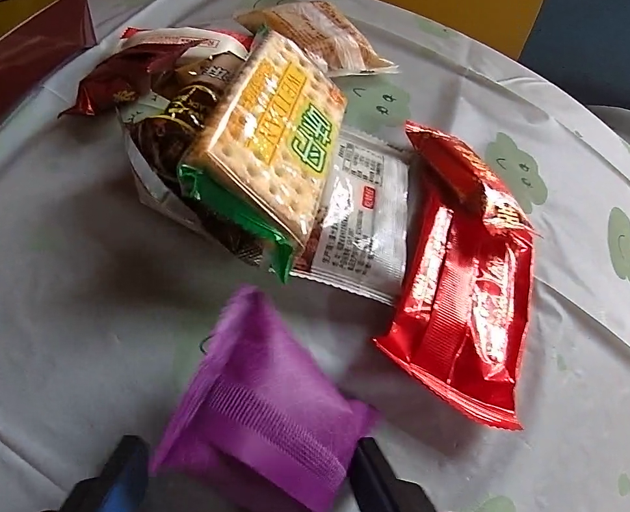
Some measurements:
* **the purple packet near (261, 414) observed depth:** 0.088 m
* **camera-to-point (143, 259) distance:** 0.142 m
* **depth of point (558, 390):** 0.146 m
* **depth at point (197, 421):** 0.084 m
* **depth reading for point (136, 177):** 0.137 m
